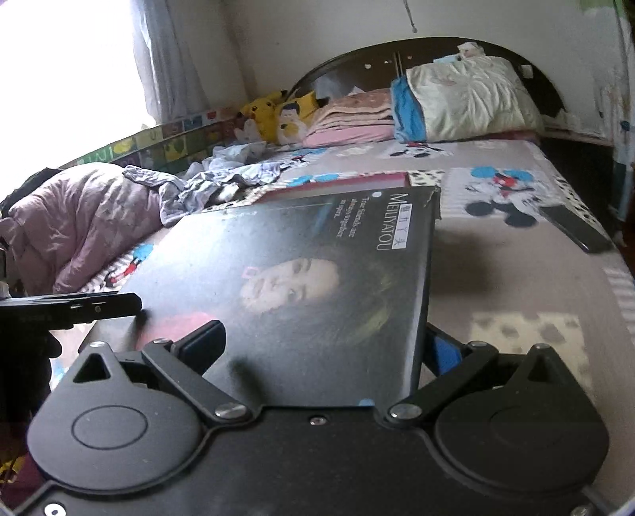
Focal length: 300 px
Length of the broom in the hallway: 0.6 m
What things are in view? Bed, dark box, pillow, folded blankets, yellow plush toys, clothes, phone, curtain, gripper
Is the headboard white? No, it's dark brown.
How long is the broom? 0.6 m
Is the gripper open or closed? Open
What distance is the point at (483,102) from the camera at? About 98.1 cm.
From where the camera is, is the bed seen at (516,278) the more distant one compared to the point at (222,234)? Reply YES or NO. YES
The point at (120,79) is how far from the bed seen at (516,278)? Around 192.9 cm, point to point.
